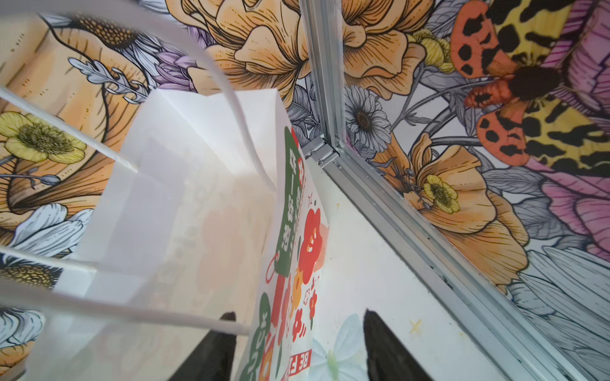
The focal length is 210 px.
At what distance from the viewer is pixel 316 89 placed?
0.375 meters

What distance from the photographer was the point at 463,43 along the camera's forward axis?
0.588 ft

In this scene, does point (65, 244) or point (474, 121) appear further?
point (65, 244)

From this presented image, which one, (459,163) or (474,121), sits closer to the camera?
(474,121)

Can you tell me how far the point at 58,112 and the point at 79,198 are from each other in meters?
0.118

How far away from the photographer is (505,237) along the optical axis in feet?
0.859

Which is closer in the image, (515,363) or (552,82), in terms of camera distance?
(552,82)

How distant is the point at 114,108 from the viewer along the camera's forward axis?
9.69 inches

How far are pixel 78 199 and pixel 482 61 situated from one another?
1.565 feet

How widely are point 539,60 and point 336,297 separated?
32.4cm

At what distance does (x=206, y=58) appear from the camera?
0.254m

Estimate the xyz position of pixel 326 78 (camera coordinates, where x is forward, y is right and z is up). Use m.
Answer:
(0.344, 0.044, 0.181)

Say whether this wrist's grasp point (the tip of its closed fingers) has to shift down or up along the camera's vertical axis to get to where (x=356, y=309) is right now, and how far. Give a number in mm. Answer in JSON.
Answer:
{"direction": "down", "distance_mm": 108}

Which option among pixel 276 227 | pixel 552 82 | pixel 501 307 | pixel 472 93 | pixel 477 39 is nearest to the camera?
pixel 276 227

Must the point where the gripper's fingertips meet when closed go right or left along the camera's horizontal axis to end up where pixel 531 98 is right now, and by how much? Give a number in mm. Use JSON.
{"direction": "right", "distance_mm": 175}

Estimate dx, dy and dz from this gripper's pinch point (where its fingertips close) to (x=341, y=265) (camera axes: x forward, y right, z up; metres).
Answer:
(0.264, 0.069, -0.054)

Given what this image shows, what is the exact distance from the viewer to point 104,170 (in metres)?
0.284

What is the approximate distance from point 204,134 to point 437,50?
231mm

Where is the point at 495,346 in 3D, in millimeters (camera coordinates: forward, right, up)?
(279, 258, -180)

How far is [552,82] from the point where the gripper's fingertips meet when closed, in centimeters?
22.1

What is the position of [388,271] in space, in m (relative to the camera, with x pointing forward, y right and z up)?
(0.338, 0.142, -0.108)

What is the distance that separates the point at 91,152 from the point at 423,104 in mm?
406

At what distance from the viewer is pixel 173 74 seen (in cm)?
25.6

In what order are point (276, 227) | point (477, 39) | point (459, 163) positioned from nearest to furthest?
point (276, 227) → point (477, 39) → point (459, 163)

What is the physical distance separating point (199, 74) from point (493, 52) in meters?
0.300

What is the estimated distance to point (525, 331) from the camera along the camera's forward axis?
29.7cm

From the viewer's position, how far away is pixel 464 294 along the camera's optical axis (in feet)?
1.035
